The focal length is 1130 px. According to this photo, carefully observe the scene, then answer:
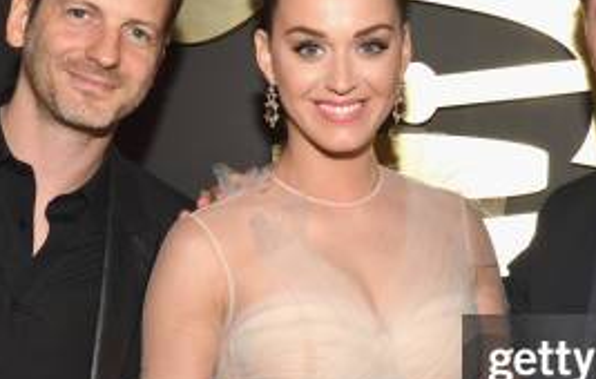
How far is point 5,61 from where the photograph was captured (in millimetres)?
3121

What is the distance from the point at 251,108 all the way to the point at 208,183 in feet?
0.77

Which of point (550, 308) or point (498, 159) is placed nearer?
point (550, 308)

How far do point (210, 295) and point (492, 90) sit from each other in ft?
3.69

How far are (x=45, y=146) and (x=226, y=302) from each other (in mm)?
565

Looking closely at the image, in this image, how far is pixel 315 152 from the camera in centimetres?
231

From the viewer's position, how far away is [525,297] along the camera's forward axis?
8.25 feet

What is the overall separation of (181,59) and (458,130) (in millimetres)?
768

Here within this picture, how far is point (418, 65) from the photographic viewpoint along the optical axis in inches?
117

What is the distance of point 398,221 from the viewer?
2.34m

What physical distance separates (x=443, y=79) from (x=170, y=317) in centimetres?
115

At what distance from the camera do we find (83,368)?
7.57ft

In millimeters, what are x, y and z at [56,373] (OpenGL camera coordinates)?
(-486, -372, -2283)

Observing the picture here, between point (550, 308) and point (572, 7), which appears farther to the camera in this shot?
point (572, 7)

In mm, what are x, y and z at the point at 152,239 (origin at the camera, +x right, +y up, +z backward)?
(-314, -109, -2454)

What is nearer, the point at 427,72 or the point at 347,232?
the point at 347,232

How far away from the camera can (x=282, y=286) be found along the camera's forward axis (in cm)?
220

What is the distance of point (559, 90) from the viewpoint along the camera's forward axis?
2938 mm

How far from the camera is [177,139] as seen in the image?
3071mm

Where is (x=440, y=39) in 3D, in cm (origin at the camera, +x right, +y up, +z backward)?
(38, 40, -298)

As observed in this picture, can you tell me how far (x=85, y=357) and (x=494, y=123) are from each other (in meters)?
1.26
